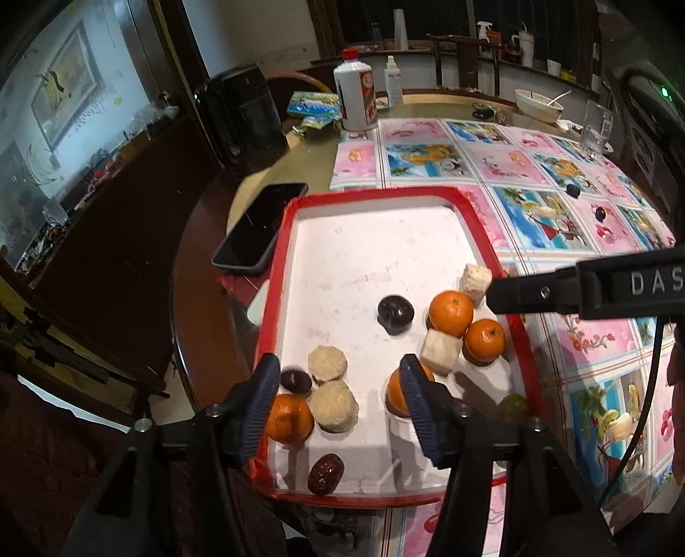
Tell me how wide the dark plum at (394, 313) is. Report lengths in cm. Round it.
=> 3 cm
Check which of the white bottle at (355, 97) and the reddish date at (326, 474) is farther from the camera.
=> The white bottle
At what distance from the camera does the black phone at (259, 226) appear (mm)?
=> 319 mm
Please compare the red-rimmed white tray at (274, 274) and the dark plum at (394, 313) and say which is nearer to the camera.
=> The dark plum
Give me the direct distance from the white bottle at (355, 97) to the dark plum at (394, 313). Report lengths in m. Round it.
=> 0.45 m
